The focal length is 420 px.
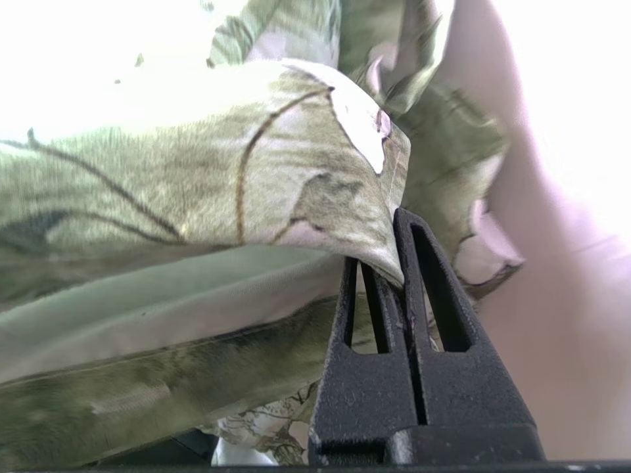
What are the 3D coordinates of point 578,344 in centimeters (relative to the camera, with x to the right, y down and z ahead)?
(12.4, 5.1, 18.7)

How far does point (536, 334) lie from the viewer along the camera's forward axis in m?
0.20

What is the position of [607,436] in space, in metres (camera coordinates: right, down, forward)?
(0.143, 0.099, 0.191)

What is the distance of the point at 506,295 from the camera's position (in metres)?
0.20

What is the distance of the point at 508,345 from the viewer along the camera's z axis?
20.6 cm

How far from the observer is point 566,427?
0.658 ft

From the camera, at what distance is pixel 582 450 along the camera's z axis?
7.75 inches

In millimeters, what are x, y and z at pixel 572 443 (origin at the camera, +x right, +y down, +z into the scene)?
(131, 106, 201)

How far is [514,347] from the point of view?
0.672ft

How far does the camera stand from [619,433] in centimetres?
18.8

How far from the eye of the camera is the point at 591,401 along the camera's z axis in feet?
0.62

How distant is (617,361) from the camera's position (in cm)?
17.9

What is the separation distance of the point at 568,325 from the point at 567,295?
0.01 metres
